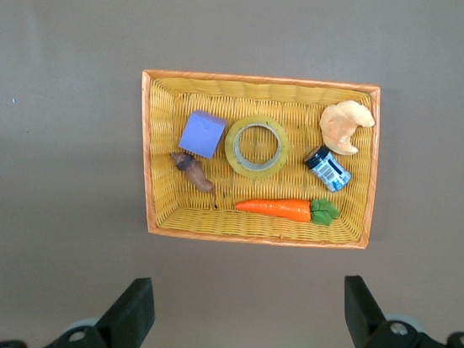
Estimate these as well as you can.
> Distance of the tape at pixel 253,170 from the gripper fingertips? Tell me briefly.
Roughly 0.412 meters.
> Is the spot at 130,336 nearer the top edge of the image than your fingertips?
No.
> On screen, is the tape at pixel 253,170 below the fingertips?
No.
